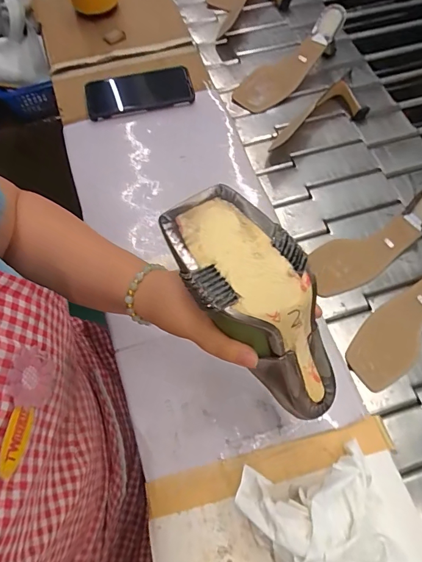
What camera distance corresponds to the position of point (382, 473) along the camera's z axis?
405mm

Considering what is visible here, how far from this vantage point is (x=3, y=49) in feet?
2.92

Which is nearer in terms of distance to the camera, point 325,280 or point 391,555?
point 391,555

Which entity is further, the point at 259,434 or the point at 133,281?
the point at 259,434

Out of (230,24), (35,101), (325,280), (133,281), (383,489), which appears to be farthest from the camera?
(35,101)

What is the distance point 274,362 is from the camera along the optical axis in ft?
1.06

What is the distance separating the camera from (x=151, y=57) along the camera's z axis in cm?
66.1

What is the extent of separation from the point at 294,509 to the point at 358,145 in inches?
21.19

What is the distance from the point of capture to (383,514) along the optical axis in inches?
15.14

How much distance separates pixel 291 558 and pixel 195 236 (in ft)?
0.92

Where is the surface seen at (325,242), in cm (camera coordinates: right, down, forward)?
(16.3, -5.5, 57.4)

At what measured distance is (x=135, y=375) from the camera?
1.506 feet

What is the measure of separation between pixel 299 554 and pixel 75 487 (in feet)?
0.63

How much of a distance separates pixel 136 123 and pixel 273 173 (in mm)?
222

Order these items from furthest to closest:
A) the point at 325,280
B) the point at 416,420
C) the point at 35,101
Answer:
the point at 35,101, the point at 325,280, the point at 416,420

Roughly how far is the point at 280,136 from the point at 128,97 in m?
0.25

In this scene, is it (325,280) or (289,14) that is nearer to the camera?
(325,280)

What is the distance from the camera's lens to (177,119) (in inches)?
24.16

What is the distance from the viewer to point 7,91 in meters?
0.86

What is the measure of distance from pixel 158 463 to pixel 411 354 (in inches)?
13.28

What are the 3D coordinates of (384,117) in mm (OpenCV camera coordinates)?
(292, -274, 680)

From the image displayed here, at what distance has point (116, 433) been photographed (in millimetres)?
464

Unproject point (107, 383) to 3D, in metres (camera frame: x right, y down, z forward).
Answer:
(-0.129, 0.127, 0.504)
